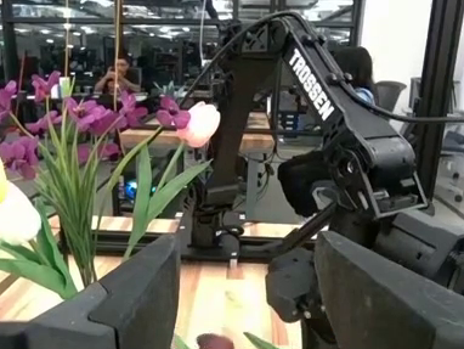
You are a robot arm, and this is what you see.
closer one (the pink tulip @ column 201, row 123, the white tulip @ column 11, row 212) ... The white tulip.
the pink tulip @ column 201, row 123 grasp width ... 0.030 m.
length (the pink tulip @ column 201, row 123) ... 0.050 m.
